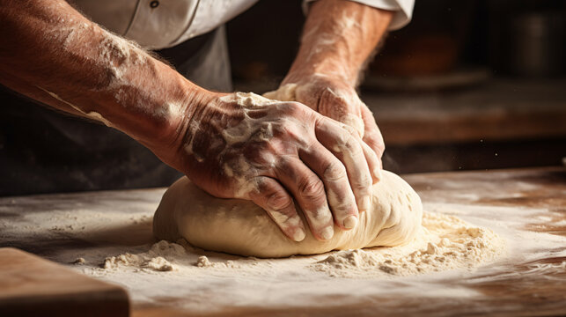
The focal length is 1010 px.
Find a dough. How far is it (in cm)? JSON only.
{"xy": [267, 237], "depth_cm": 88.6}
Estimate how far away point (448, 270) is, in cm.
84.7
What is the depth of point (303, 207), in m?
0.885
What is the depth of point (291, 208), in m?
0.885
